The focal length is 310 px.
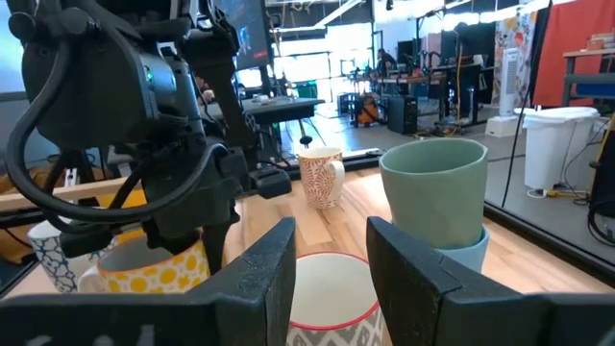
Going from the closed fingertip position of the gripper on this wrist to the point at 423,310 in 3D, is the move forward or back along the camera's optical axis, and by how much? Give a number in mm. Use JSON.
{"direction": "back", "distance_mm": 42}

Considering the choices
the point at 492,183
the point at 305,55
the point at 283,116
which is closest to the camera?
the point at 283,116

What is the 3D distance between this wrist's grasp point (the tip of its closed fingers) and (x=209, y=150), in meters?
0.143

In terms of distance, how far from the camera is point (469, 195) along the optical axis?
0.249 m

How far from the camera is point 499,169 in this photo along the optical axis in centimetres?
305.5

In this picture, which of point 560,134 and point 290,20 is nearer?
point 560,134

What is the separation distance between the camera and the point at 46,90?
155 millimetres

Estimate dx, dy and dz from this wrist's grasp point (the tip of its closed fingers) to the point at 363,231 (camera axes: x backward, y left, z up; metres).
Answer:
(-0.391, -0.082, -0.071)

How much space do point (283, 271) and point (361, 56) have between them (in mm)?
5556

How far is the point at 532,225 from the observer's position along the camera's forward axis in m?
0.436

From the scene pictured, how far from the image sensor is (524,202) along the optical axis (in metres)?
2.369

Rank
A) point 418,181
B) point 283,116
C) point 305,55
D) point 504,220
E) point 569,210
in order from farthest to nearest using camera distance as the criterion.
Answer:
point 305,55 → point 569,210 → point 283,116 → point 504,220 → point 418,181

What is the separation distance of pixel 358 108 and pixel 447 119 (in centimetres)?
138.5

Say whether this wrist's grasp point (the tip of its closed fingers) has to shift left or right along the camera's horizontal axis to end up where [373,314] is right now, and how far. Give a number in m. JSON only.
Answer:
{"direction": "right", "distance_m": 0.032}

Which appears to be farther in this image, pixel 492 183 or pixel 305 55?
pixel 305 55

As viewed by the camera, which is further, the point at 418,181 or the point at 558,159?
the point at 558,159

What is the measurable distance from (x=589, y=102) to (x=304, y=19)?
3944 millimetres

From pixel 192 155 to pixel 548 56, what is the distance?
504.4 centimetres

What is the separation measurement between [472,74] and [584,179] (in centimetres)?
234.0

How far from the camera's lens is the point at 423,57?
4807 millimetres

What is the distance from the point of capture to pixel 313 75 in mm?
5117

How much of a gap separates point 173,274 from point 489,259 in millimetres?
373

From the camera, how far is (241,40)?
1183 mm

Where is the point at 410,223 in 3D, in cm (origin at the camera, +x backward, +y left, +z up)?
(-27.1, -9.1, -4.2)

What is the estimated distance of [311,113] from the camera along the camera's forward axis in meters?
1.251

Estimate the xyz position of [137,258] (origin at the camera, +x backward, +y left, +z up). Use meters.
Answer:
(-0.269, 0.145, -0.072)

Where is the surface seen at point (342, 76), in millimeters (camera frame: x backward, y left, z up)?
(-5155, -604, 1623)
